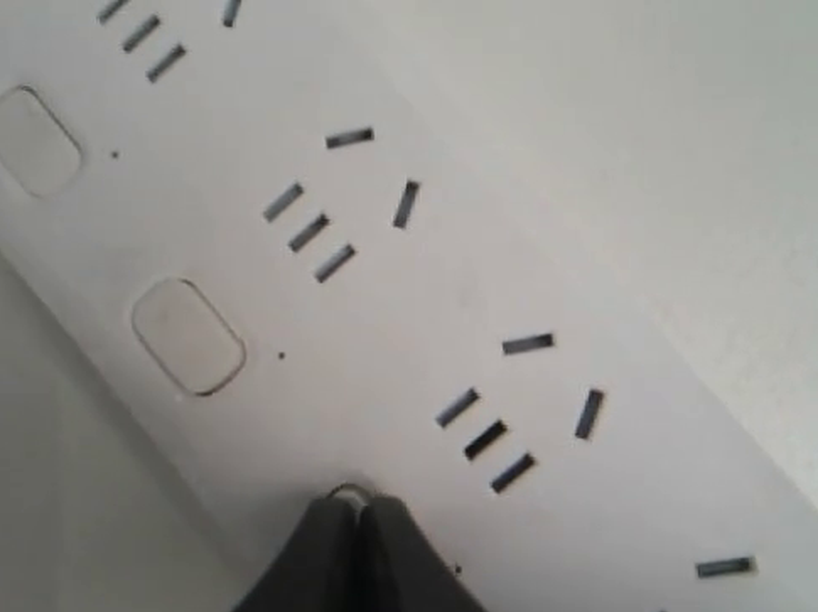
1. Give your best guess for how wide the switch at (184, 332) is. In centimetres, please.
1.2 cm
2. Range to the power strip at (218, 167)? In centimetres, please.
12.9 cm
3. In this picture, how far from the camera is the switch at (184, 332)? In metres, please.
0.129 m
